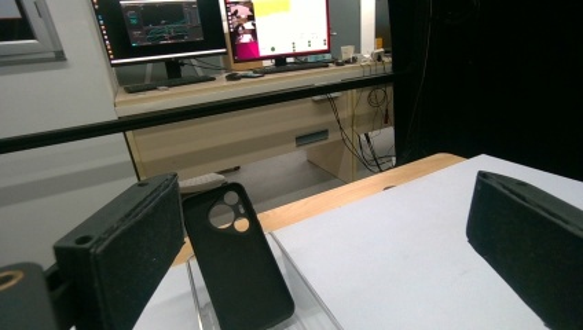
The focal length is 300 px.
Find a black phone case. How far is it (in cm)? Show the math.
Location: (252, 300)
Endpoints: (200, 272), (269, 247)
Apparent span = sqrt((269 - 200)^2 + (272 - 247)^2) = 73 px
Real span ≈ 7.8 cm
Distance = focal length * real span / apparent span = 300 * 7.8 / 73 = 32.1 cm
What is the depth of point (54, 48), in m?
1.045
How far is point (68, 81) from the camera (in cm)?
109.5
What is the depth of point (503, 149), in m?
1.254
